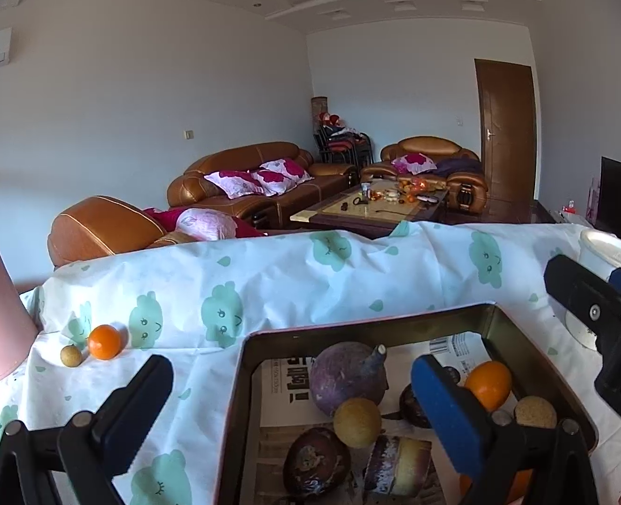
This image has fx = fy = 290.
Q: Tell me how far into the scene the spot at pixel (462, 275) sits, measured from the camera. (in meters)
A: About 0.267m.
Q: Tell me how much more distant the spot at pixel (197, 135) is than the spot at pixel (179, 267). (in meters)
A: Just about 2.342m.
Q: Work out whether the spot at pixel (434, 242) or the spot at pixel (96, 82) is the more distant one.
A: I'd go with the spot at pixel (96, 82).
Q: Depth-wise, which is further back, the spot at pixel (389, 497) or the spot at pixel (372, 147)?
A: That would be the spot at pixel (372, 147).
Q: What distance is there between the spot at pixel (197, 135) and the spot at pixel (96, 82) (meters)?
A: My estimate is 1.230m.
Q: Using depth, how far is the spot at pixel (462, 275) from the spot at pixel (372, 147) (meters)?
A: ~4.382m
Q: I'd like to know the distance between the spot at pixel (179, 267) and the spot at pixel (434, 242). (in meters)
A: Around 0.274m.
